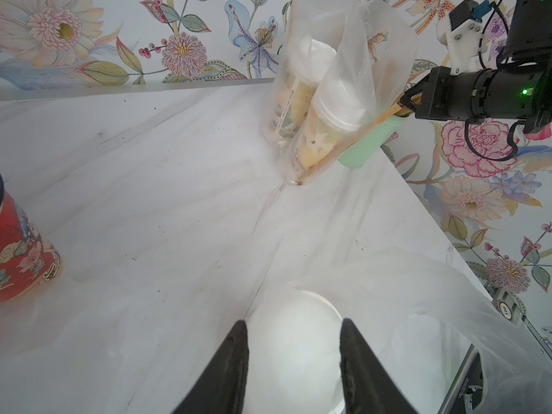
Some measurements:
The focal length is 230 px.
What would you say the width of the bagged white lid at (338, 105) is in centimetres? 7.3 cm
Farther one, the mint-green cup or the bagged white lid at (338, 105)? the mint-green cup
